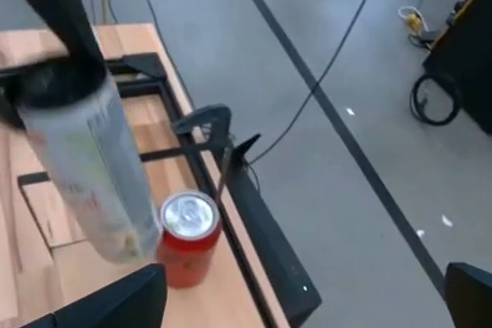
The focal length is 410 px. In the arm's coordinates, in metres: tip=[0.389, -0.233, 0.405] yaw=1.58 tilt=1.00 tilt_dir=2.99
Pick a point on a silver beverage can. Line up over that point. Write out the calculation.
Silver beverage can: pixel (96, 158)
Spot straight below the gripper: below the image
Gap right in the image ≈ -0.092 m
Gap up in the image ≈ 0.111 m
Image right, in the arm's axes = (cos(yaw), sin(yaw)) = (cos(1.58), sin(1.58)) = (-0.009, 1.000)
Image up, in the arm's axes = (-sin(yaw), cos(yaw)) = (-1.000, -0.009)
Move = gap right × image right + gap up × image up = -0.092 × (-0.009, 1.000) + 0.111 × (-1.000, -0.009) = (-0.110, -0.093) m
Goal = tip + move = (0.389, -0.233) + (-0.110, -0.093) = (0.279, -0.326) m
Length of the move = √((-0.110)² + (-0.093)²) = 0.144 m
Lined up before moving (within 0.02 m)? 0.144 ≥ 0.02, so no
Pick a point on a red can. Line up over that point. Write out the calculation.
Red can: pixel (186, 239)
Spot straight below the gripper: below the image
Gap right in the image ≈ -0.035 m
Gap up in the image ≈ 0.147 m
Image right, in the arm's axes = (cos(yaw), sin(yaw)) = (cos(1.58), sin(1.58)) = (-0.009, 1.000)
Image up, in the arm's axes = (-sin(yaw), cos(yaw)) = (-1.000, -0.009)
Move = gap right × image right + gap up × image up = -0.035 × (-0.009, 1.000) + 0.147 × (-1.000, -0.009) = (-0.147, -0.036) m
Goal = tip + move = (0.389, -0.233) + (-0.147, -0.036) = (0.242, -0.269) m
Length of the move = √((-0.147)² + (-0.036)²) = 0.151 m
Lined up before moving (within 0.02 m)? 0.151 ≥ 0.02, so no
